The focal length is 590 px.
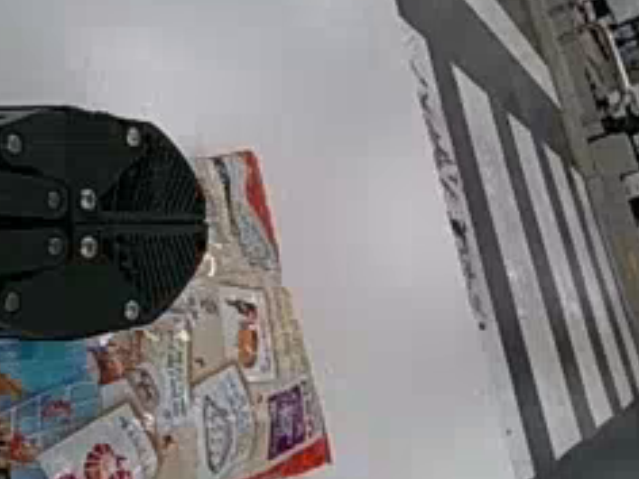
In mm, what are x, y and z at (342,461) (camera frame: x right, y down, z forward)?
(15, 133, 357)

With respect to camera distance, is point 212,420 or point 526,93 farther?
point 526,93

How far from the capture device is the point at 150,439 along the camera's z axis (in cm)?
20.5

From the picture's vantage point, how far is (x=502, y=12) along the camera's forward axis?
512.9cm

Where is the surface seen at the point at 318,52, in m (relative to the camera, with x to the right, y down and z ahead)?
(0.000, -0.158, 0.493)

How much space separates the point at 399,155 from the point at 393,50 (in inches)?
5.78

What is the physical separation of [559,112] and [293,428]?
648.4cm

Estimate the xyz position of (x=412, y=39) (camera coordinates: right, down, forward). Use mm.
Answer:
(482, -1031, 2952)

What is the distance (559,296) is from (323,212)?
372.1 cm

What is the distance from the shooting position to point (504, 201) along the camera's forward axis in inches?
134.32

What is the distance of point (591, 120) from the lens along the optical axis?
6499 millimetres

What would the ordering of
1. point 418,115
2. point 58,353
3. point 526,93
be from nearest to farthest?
point 58,353, point 418,115, point 526,93

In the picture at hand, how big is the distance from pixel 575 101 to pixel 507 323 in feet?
14.433

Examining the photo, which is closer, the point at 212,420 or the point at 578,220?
the point at 212,420

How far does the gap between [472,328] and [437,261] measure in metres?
0.079

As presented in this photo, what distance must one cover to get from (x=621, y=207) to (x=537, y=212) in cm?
370.6

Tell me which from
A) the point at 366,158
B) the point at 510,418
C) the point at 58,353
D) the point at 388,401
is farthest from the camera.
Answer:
the point at 510,418

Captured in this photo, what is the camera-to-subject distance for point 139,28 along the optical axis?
1.103ft

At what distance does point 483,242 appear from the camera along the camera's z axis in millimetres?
2910

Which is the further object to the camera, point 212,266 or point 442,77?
point 442,77

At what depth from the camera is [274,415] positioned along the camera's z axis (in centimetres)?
25.5

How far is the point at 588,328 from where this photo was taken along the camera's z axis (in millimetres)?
4198

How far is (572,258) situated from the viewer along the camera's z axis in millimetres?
4462
